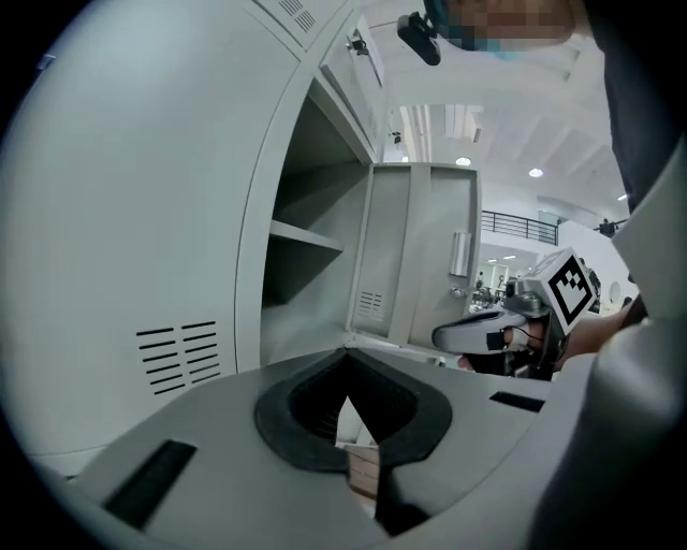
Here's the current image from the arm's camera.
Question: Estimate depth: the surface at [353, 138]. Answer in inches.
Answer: 10.6 in

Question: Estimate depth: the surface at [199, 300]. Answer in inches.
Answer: 4.2 in

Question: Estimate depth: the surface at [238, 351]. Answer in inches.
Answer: 5.6 in

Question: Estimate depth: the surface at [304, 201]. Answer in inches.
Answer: 19.2 in

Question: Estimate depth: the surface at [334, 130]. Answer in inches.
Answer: 9.9 in

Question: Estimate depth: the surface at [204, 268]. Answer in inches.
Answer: 4.2 in

